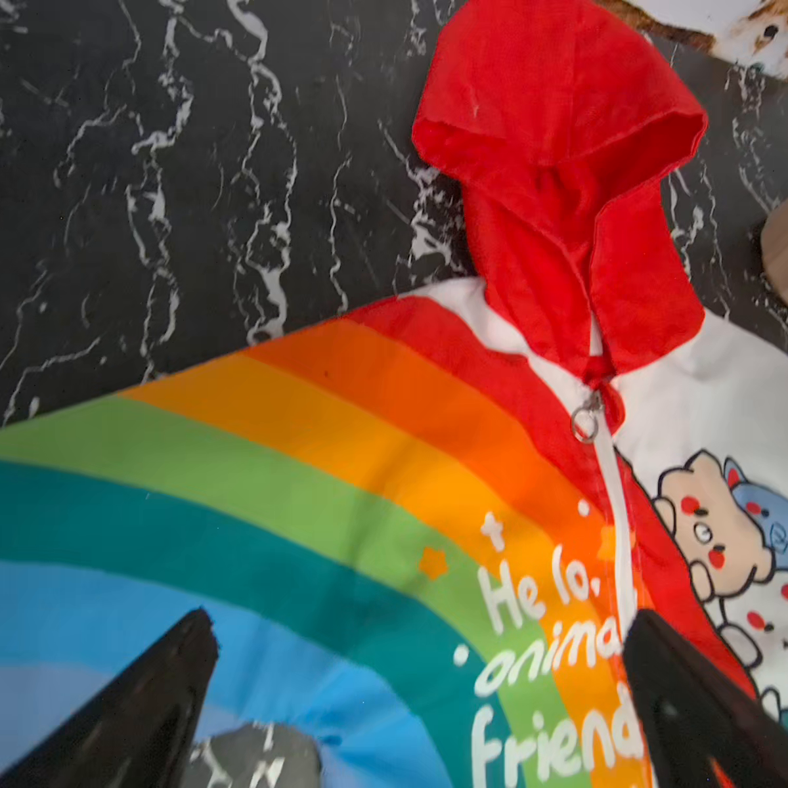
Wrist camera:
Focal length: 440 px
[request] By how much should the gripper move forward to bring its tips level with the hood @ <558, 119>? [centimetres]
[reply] Estimated 28.2 cm.
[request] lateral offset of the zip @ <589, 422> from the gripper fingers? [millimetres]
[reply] Just about 104 mm right.
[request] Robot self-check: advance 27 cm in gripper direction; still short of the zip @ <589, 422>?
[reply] no
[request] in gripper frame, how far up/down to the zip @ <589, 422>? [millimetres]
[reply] It's 59 mm down in the gripper's frame.
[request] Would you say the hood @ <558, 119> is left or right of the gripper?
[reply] Should be right.
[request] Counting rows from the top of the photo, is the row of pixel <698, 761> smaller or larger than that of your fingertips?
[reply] The row number is larger for pixel <698, 761>.
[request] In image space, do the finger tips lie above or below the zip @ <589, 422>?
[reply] The finger tips appear below the zip @ <589, 422> in the camera image.
